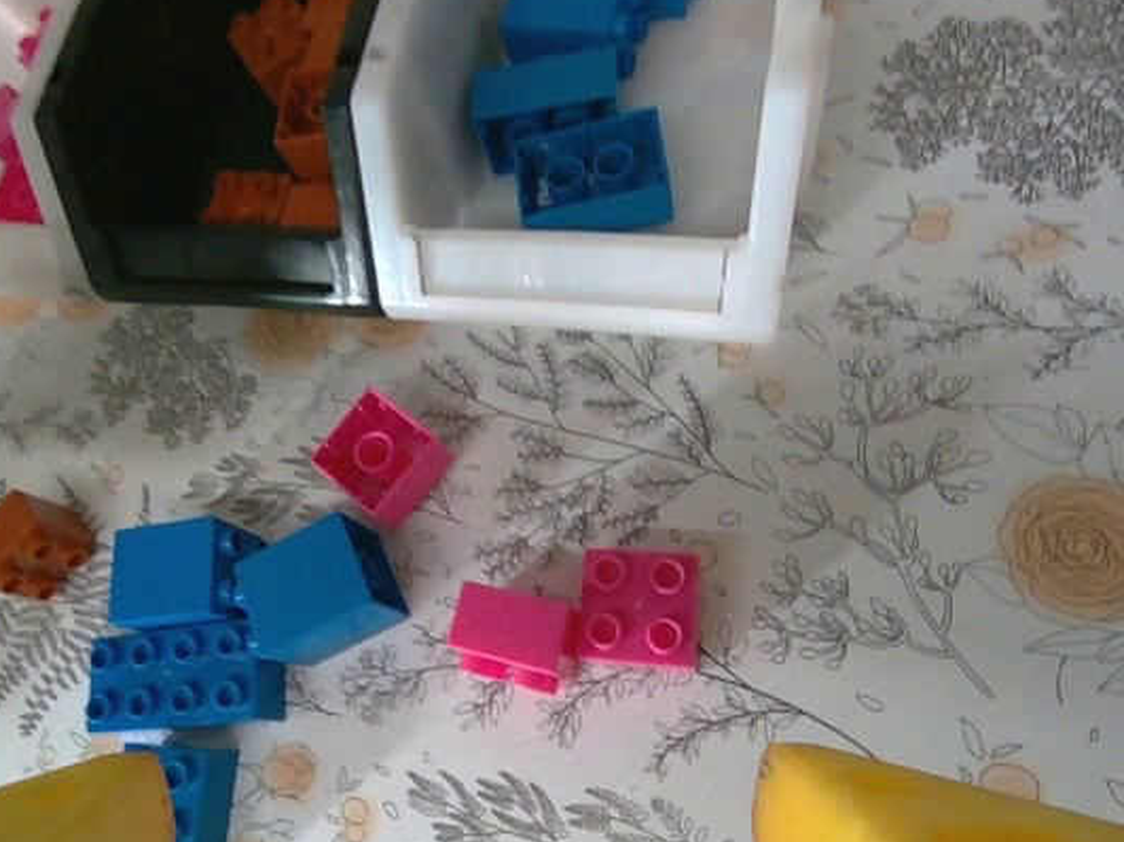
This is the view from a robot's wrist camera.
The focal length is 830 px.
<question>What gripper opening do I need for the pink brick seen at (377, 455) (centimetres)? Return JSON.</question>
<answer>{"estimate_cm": 3.6}</answer>
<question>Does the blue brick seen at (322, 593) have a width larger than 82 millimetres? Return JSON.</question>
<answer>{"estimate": false}</answer>
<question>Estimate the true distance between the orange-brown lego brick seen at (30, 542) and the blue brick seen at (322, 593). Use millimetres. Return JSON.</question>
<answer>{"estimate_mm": 118}</answer>
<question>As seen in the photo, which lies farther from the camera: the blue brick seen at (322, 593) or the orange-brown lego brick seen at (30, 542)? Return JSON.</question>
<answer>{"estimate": "orange-brown lego brick"}</answer>
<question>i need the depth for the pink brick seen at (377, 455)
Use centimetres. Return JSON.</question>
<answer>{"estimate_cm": 26.6}</answer>
